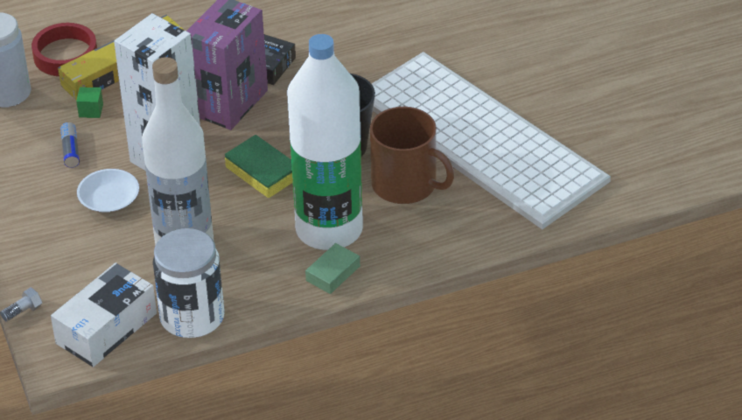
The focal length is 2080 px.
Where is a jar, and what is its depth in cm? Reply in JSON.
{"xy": [188, 283], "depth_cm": 250.1}
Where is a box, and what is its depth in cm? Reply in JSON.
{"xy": [103, 314], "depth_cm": 253.4}
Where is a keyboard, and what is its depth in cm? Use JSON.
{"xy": [492, 142], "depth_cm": 279.8}
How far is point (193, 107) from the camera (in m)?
2.746
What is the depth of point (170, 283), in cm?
250.6
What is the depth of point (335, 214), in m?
2.638
